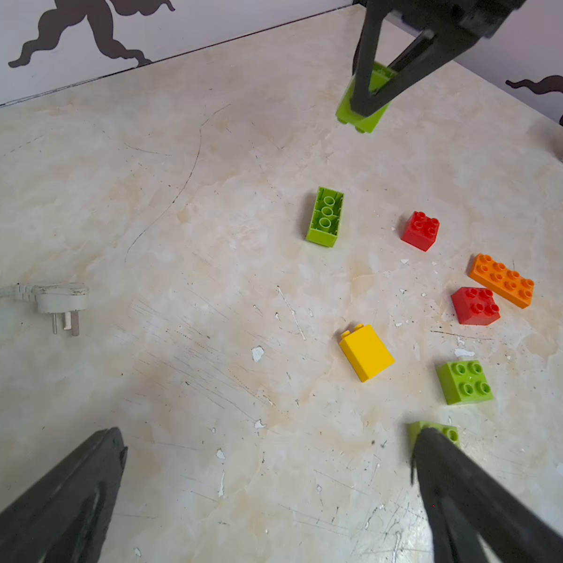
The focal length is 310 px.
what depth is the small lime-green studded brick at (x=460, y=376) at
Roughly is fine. It's about 28cm away.
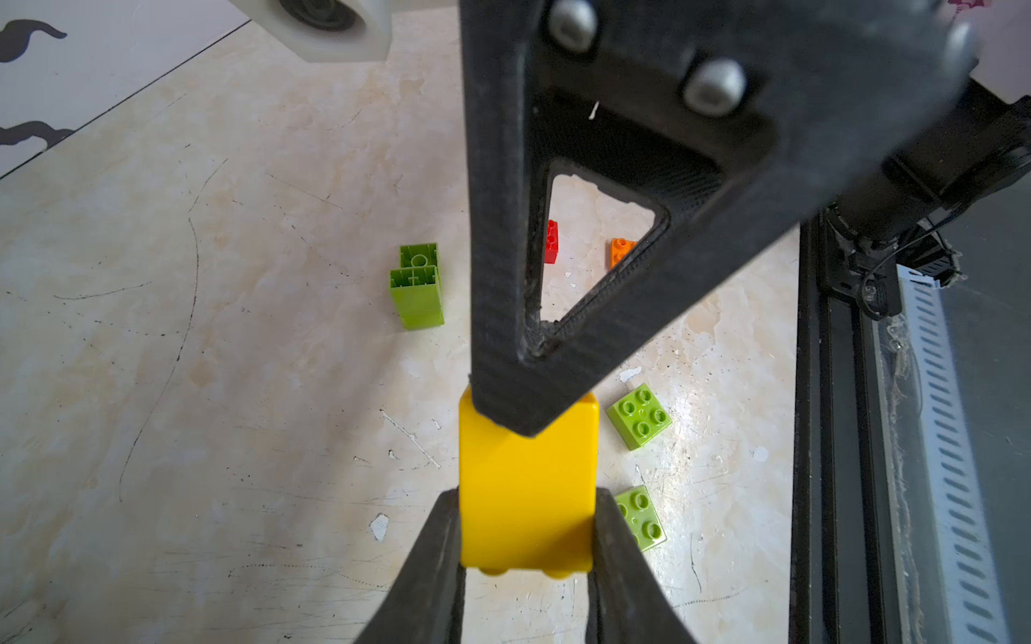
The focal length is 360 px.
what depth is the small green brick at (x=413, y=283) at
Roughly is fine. It's about 24cm away.
